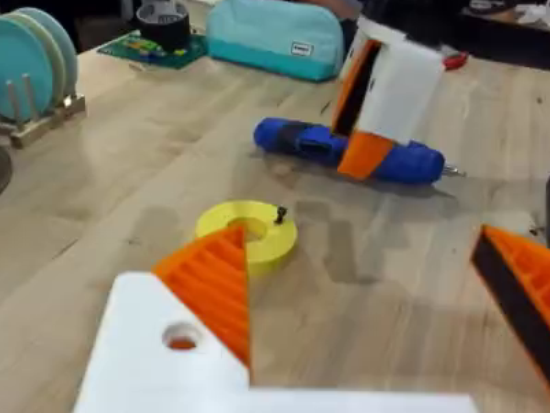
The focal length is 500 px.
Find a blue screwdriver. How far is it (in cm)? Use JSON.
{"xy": [412, 166], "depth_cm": 50.5}
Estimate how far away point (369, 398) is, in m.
0.104
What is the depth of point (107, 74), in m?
0.755
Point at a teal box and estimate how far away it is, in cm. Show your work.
Location: (275, 36)
Endpoints: (270, 70), (280, 0)
Span in the image = √((280 − 270)² + (70 − 0)²) = 71 px
Actual span ≈ 10.3 cm
Depth = focal length × actual span ÷ span in the image = 500 × 10.3 ÷ 71 = 72.5 cm
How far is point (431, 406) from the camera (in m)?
0.102
